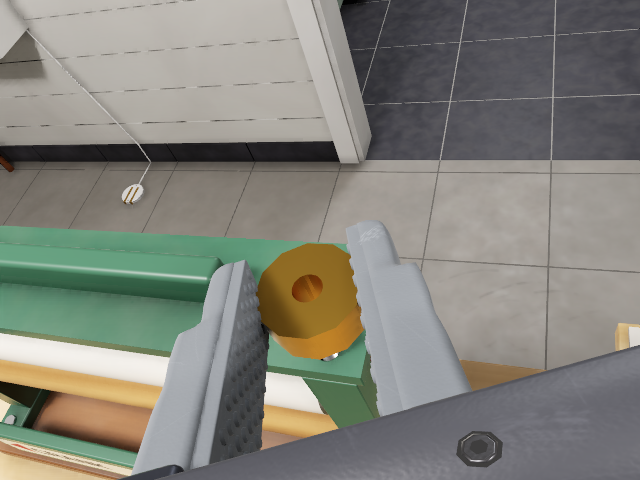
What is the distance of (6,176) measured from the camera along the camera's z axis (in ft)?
7.059

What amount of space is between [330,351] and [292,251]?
3.0 centimetres

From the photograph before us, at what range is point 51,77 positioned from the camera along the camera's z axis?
173.8cm

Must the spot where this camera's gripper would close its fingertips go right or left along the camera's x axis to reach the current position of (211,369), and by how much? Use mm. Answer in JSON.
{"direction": "left", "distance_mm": 18}

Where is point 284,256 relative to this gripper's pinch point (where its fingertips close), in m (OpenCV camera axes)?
(-0.006, -0.005, 0.000)

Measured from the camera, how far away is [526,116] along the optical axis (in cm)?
163.3

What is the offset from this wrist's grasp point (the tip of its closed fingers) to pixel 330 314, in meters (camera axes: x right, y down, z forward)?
(0.006, 0.010, -0.015)

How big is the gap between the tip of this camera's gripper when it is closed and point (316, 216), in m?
1.464

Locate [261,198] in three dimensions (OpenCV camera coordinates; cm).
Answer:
(-18.1, -12.8, 171.9)

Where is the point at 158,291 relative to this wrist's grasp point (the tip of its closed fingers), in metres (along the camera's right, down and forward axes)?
(-0.070, 0.014, 0.097)

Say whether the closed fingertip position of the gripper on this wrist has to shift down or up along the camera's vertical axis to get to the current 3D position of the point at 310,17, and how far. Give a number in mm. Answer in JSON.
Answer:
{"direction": "up", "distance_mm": 535}

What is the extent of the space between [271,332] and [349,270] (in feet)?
0.086

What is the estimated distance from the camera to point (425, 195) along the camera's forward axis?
5.110ft

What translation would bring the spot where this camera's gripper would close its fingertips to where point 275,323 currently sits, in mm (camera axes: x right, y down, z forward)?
(-8, 12, -12)

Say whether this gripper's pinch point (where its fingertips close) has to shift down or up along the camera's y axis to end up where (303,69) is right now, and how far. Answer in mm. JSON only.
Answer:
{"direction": "up", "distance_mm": 459}

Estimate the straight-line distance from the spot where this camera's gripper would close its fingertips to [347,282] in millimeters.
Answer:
15

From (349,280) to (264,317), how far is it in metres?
0.024

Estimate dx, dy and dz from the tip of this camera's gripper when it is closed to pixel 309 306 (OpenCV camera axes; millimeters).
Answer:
(1, 8, -12)

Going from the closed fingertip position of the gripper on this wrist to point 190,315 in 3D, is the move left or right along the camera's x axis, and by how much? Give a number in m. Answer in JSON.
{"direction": "left", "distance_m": 0.055}

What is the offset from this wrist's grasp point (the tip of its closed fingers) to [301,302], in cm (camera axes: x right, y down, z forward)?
(-0.1, 0.7, -1.0)
